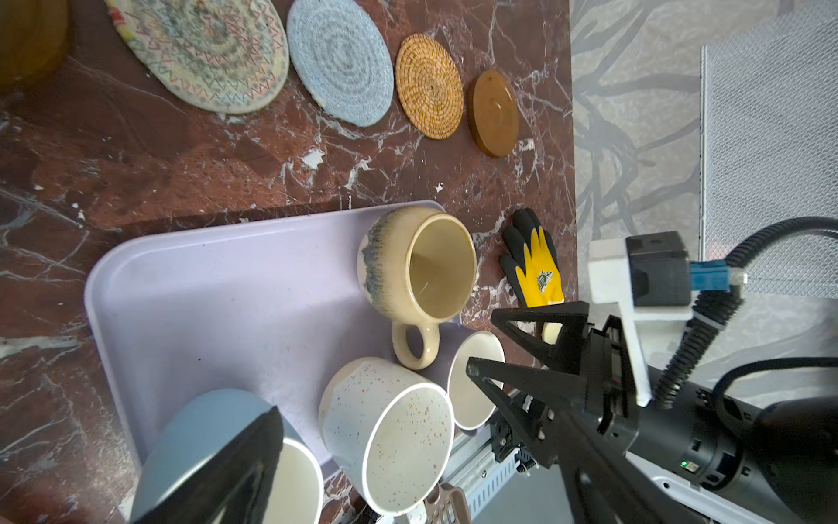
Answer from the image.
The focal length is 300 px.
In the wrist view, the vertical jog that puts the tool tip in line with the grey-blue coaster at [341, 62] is 0.119 metres up.
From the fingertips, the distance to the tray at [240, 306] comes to 0.193 metres.
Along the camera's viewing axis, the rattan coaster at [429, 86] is 0.345 metres out.
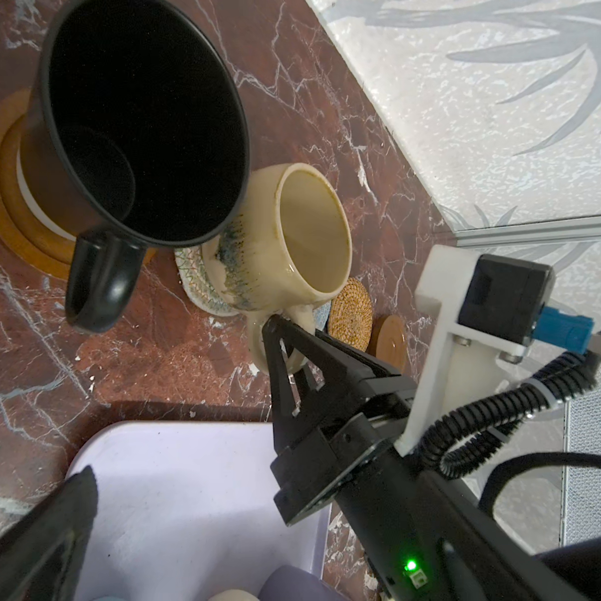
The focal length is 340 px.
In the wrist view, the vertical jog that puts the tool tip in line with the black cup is 0.080 metres up.
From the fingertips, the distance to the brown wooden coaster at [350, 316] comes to 0.369 metres.
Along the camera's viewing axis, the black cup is 0.197 metres out.
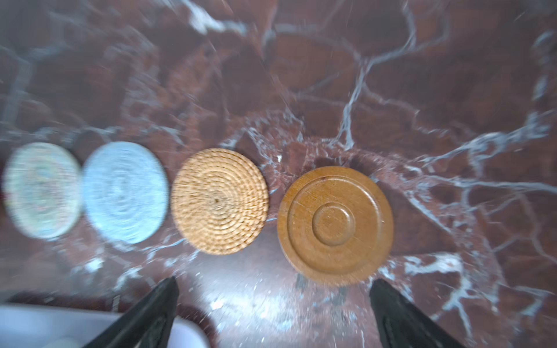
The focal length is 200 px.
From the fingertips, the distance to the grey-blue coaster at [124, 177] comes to 0.216 metres.
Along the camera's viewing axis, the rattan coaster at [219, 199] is 0.211 metres out.
